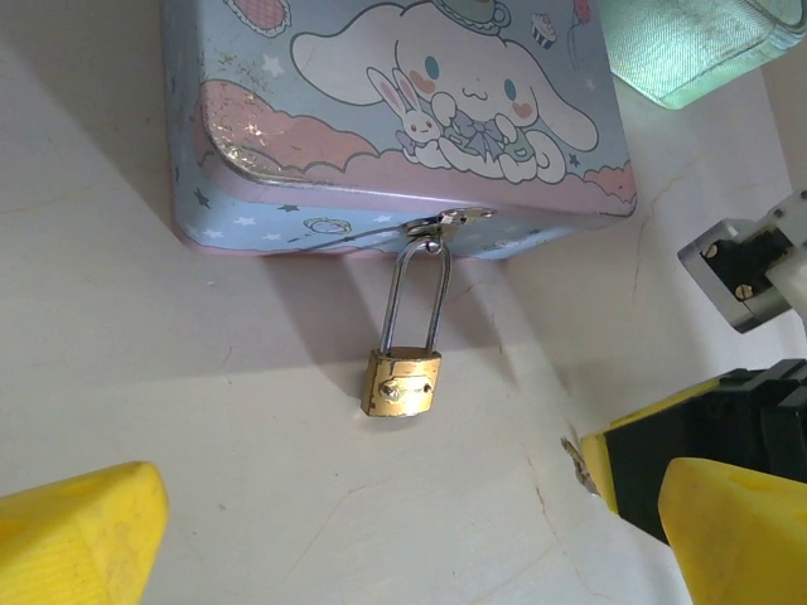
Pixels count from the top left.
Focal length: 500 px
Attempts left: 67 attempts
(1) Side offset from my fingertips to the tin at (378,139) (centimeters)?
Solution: left 0.9 cm
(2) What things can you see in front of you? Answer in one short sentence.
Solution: I can see a tin box with a cartoon character on it, a brass padlock, a pale green fabric item, a second gripper holding a small metal piece, and yellow gripper fingers.
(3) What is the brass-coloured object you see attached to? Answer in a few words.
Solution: The latch of the cartoon tin
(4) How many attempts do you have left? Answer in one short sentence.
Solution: I have 67 attempts left.
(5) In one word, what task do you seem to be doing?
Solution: Unlocking
